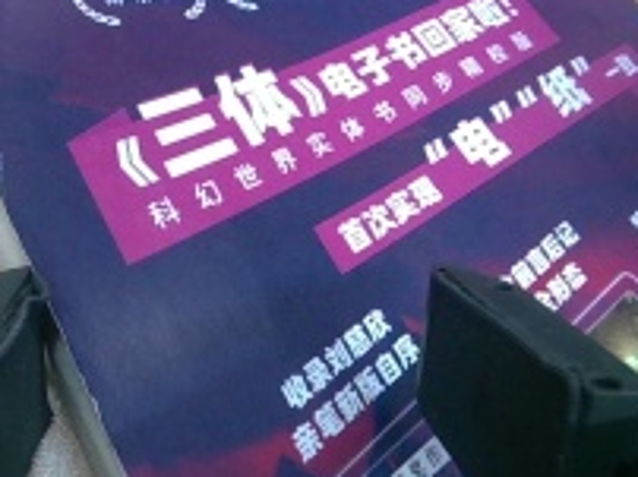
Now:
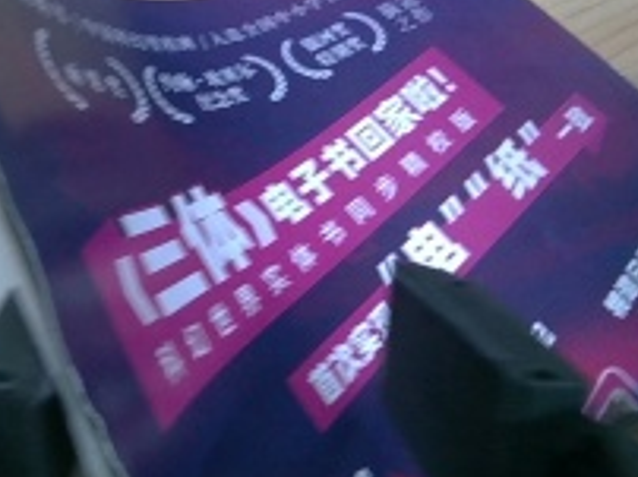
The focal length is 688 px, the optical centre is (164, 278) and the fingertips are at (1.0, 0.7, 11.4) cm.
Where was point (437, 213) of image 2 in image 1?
[487, 112]
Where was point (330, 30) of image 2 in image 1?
out of view
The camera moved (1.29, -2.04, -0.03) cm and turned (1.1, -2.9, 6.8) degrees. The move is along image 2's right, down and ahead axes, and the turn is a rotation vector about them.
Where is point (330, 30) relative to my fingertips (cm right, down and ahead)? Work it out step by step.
Same point in image 1: out of view, so can't triangulate
Depth ≈ 16.2 cm
Right of the camera = (x − centre x) × depth ÷ focal length = (330 − 164) × 16.2 ÷ 688 = 3.9 cm
Down from the camera = (y − centre y) × depth ÷ focal length = (30 − 278) × 16.2 ÷ 688 = -5.8 cm
From the fingertips = (right, down, depth) − fingertips = (3.9, -5.8, 16.2) − (1.0, 0.7, 11.4) = (2.9, -6.5, 4.8) cm
Between the fingers? no
